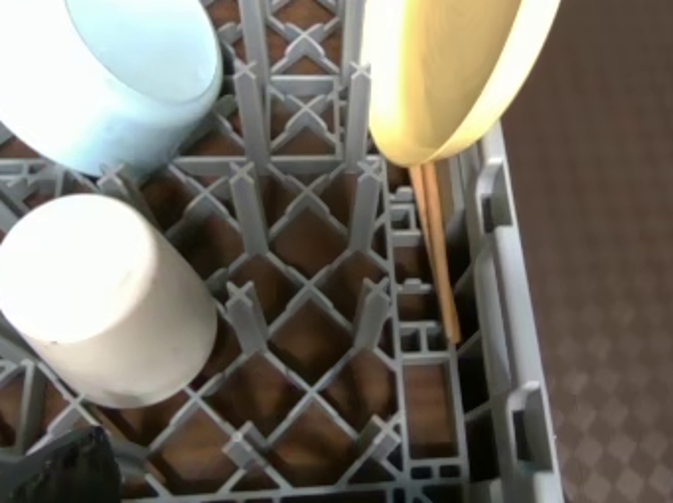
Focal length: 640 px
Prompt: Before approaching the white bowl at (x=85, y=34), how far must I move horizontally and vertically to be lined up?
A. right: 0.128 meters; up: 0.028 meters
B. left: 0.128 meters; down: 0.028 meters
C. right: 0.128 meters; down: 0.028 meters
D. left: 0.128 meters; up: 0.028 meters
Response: D

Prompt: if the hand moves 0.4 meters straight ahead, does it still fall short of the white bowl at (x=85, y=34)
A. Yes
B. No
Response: B

